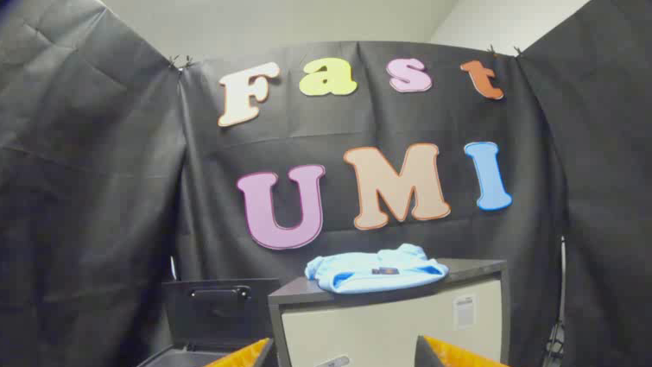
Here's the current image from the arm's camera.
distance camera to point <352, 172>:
93cm
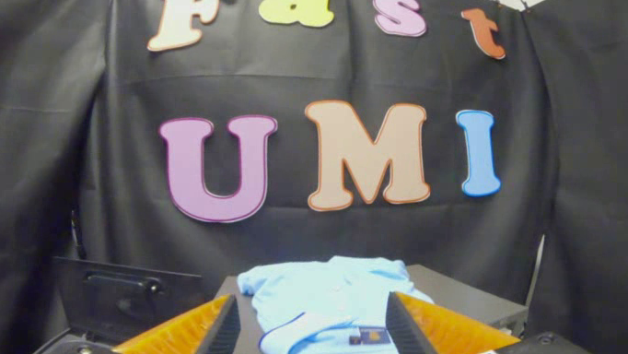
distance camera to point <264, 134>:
72cm
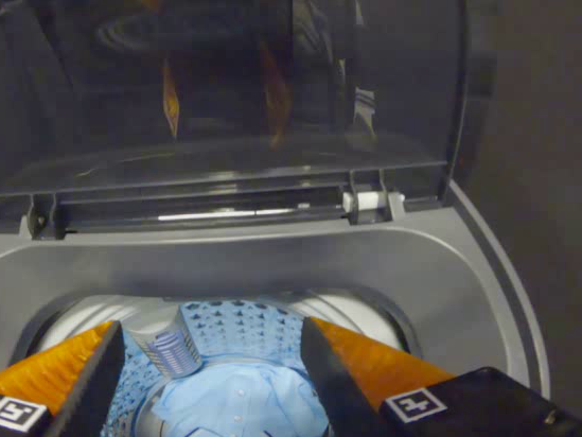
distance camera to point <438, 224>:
20cm
